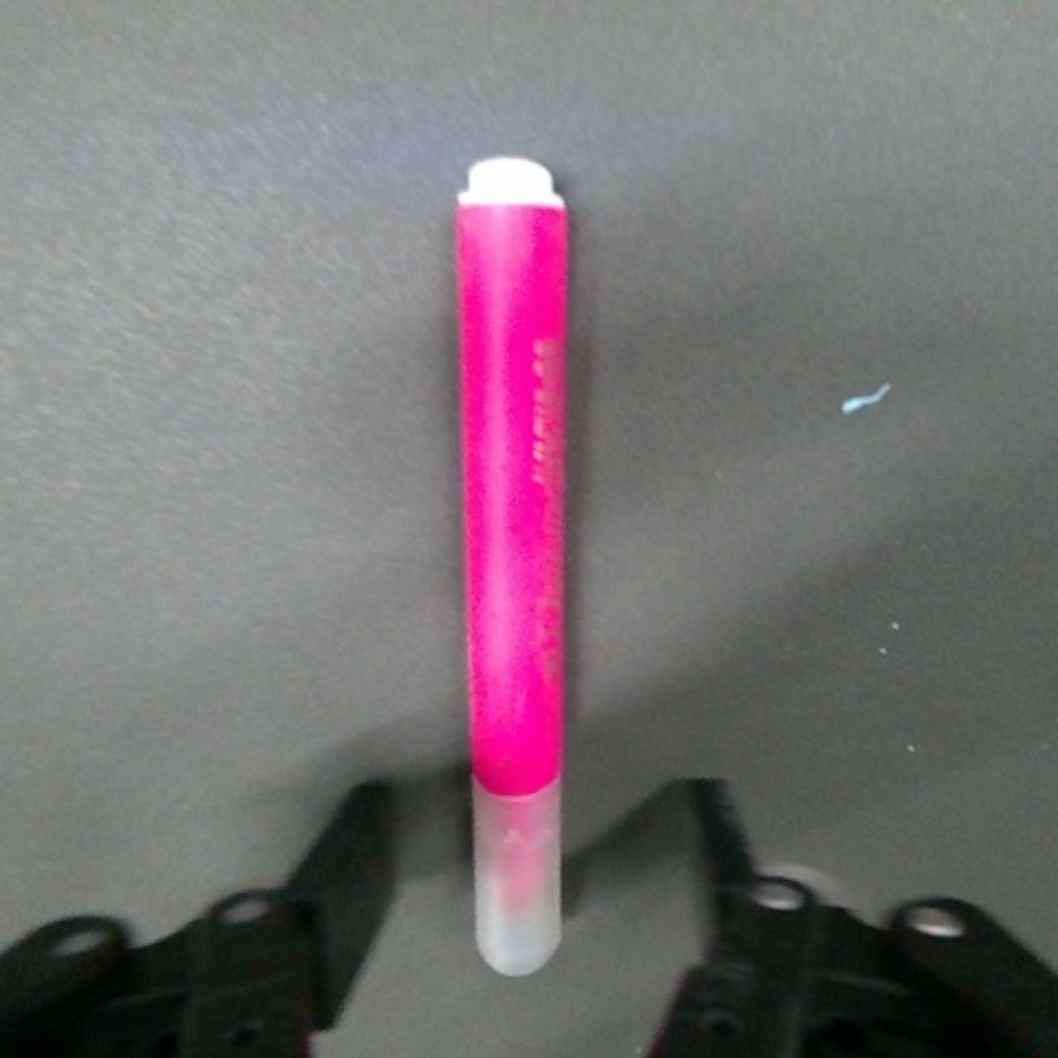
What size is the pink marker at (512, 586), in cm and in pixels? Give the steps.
Actual size ≈ 13.8 cm
Opposite edges: (512, 159), (512, 973)
Apparent size = 973 − 159 = 814 px
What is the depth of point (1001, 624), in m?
0.156
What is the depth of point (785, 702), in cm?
15.7
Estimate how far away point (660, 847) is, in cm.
16.2
